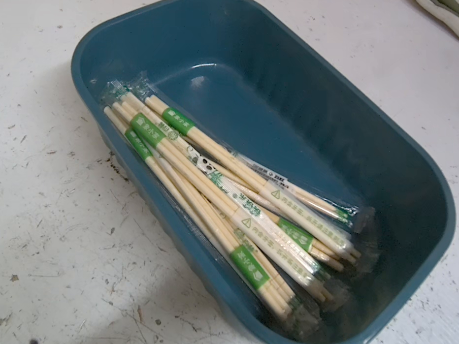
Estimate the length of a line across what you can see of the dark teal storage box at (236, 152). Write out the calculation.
True size ~ 26.0 cm
Edge pixels: (99, 25), (402, 305)
Apparent size = sqrt((402 - 99)**2 + (305 - 25)**2) = 413 px
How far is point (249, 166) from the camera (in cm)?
27.2
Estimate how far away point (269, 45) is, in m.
0.290
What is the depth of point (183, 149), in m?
0.262
